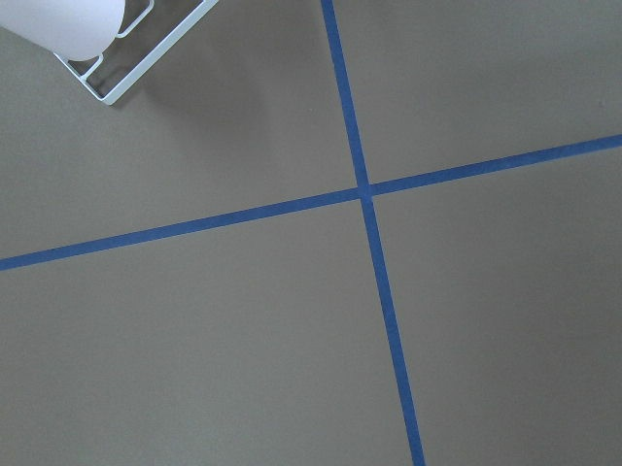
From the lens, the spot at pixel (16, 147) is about 402 mm away.
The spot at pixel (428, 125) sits 380 mm from the camera.
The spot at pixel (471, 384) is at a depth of 377 mm.
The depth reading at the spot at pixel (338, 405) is 383 mm.
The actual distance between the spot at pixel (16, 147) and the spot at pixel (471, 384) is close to 447 mm.
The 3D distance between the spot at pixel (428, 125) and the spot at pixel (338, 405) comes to 248 mm.
